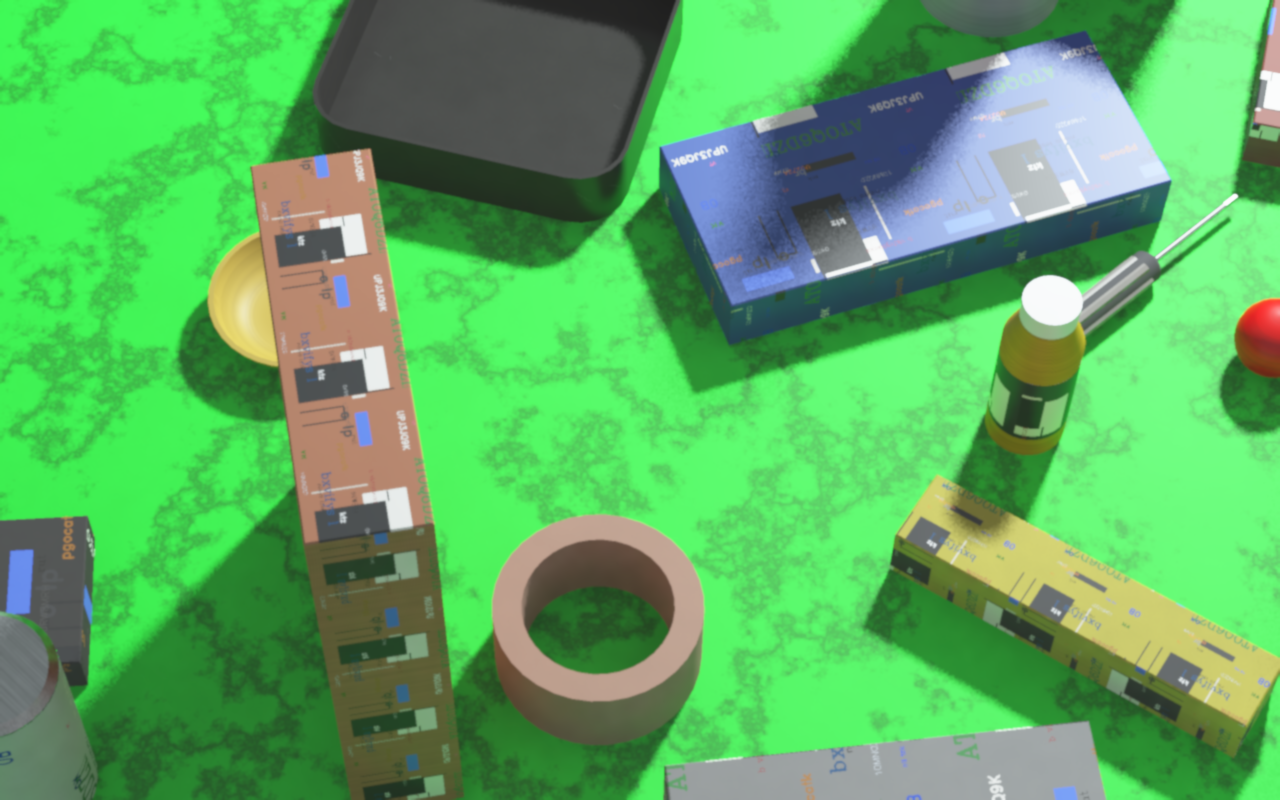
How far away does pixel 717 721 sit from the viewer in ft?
4.58

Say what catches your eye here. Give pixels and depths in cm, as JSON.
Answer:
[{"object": "bottle", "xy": [1036, 368], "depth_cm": 141.5}, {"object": "box", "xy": [910, 185], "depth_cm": 153.2}]

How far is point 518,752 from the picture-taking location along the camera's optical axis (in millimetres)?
1384

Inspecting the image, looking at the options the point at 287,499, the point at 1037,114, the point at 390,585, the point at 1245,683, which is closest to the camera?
the point at 390,585

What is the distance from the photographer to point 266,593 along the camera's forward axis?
56.40 inches

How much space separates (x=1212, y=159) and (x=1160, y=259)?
8.9 centimetres

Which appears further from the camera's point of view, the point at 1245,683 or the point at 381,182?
the point at 381,182

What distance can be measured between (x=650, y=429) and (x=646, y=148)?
19.1cm

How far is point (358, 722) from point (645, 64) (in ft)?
1.65

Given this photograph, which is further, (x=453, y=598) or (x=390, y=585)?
(x=453, y=598)

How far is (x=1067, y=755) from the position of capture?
131.4 cm

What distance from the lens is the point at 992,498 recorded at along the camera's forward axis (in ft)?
4.81

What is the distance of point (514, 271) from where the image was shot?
5.069 ft

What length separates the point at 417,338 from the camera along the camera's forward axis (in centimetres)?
152.0

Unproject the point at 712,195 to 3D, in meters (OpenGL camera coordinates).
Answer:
(0.040, 0.112, -1.527)

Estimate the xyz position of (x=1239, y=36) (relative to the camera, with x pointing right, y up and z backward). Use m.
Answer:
(0.354, 0.215, -1.642)

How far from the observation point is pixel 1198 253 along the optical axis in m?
1.55

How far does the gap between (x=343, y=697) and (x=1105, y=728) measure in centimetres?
39.2
